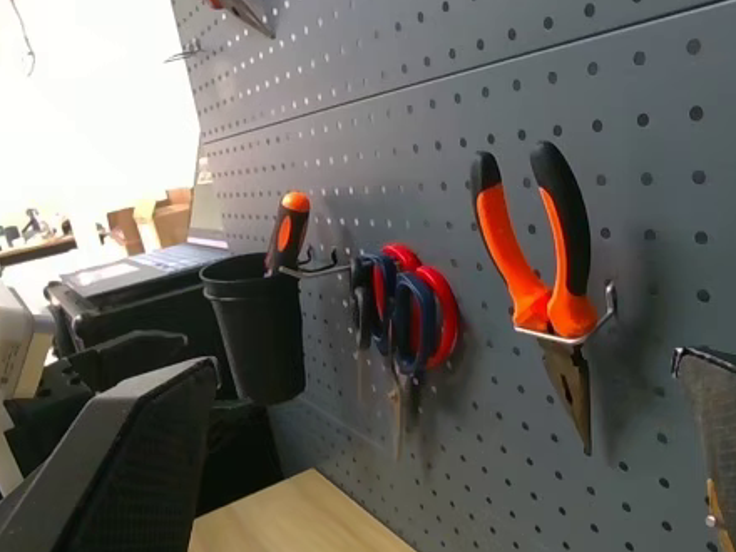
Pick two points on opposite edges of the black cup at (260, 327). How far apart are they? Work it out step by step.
Actual span ≈ 6.5 cm
Endpoints: (224, 340), (300, 314)
Span in pixels = sqrt((300 - 224)^2 + (340 - 314)^2) = 80 px
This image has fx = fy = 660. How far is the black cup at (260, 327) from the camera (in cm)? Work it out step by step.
Distance from the camera = focal length * actual span / span in pixels = 660 * 6.5 / 80 = 53.6 cm
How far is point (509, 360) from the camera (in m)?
0.37
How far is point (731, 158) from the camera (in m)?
0.23
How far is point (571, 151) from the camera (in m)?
0.29
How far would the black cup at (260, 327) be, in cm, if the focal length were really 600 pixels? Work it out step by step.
Distance from the camera = focal length * actual span / span in pixels = 600 * 6.5 / 80 = 48.8 cm
